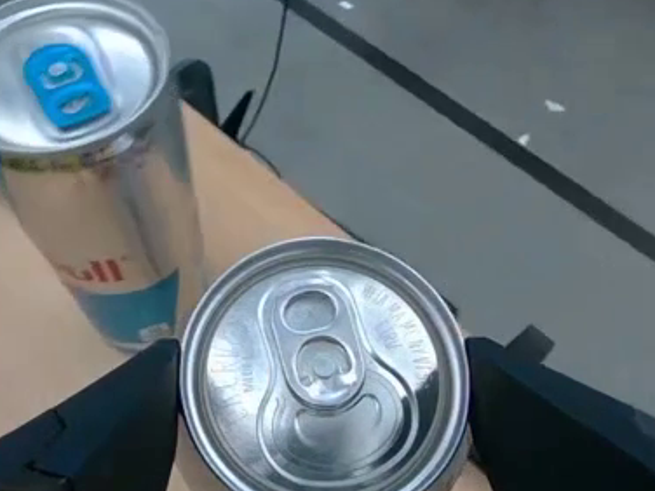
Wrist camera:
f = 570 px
If the silver can at (324, 364) rolls and bumps the blue-tabbed can at (67, 93), does the blue-tabbed can at (67, 93) get pushed right or left as the camera sees it?
A. right
B. left
B. left
Does nudging the blue-tabbed can at (67, 93) toward the right edge of the picture mean closing in on the silver can at (324, 364) sideways?
A. no
B. yes
B. yes
